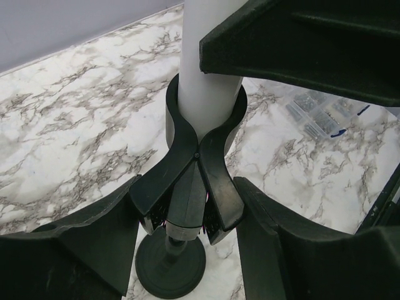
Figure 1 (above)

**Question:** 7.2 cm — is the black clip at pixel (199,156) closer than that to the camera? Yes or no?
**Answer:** no

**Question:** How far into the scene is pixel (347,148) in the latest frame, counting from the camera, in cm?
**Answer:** It's roughly 56.3 cm from the lens.

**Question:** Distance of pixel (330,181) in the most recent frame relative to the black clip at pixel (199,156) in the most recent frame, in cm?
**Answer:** My estimate is 48.3 cm.

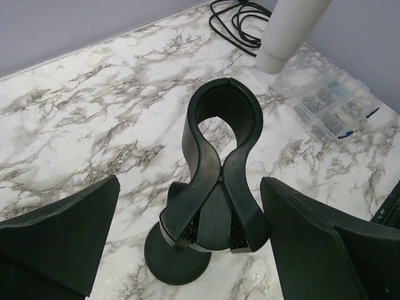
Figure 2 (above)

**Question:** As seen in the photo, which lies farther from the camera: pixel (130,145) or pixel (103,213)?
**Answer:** Pixel (130,145) is further away.

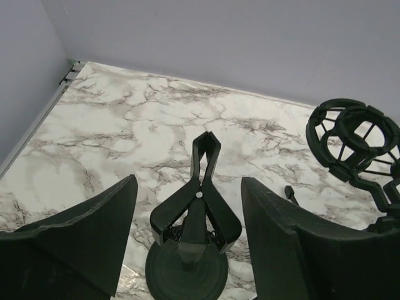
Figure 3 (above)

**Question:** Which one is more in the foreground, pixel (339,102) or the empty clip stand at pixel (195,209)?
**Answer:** Going with the empty clip stand at pixel (195,209).

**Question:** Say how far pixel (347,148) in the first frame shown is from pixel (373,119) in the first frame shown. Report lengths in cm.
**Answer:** Straight line: 14.5 cm.

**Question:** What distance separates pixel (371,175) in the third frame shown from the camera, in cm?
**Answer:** I'd say 43.1 cm.

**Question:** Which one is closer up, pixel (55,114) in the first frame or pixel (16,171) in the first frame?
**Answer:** Pixel (16,171) in the first frame, by the look of it.

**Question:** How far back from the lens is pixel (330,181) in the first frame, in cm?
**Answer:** I'd say 51.3 cm.

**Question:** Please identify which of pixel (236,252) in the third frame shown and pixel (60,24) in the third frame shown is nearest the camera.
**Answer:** Pixel (236,252) in the third frame shown.

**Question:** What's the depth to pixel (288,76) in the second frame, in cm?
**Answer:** 64.7 cm.

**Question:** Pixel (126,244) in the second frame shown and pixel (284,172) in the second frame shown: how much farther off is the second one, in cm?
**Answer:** The gap is 10.9 cm.

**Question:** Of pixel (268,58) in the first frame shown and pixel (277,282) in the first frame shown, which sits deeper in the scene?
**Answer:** It's pixel (268,58) in the first frame shown.

